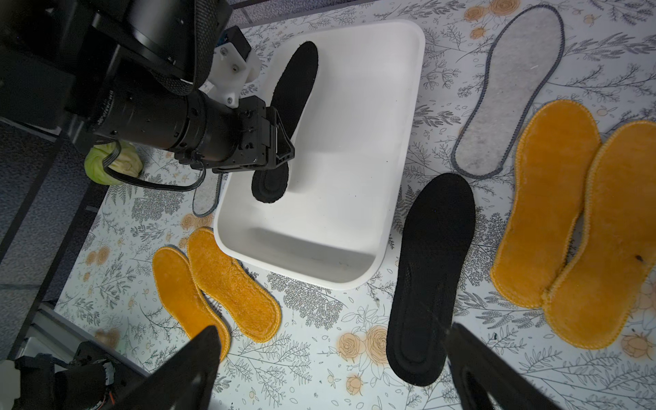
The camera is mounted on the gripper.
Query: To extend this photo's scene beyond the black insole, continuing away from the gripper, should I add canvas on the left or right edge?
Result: left
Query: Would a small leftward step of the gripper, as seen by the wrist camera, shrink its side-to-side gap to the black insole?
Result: yes
